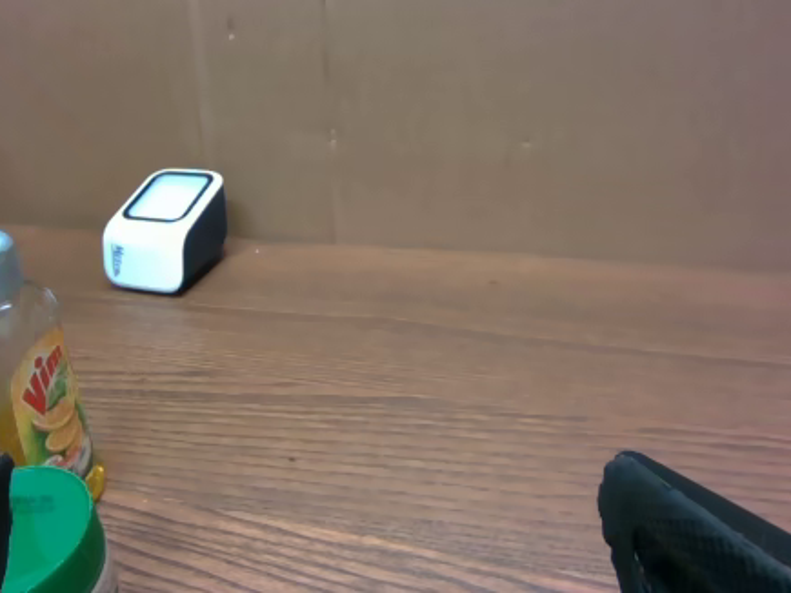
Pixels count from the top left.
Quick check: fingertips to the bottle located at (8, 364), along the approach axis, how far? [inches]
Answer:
6.2
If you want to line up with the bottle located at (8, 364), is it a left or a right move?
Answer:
left
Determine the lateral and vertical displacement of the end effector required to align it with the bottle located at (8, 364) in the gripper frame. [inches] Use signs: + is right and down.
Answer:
-5.8, 3.4
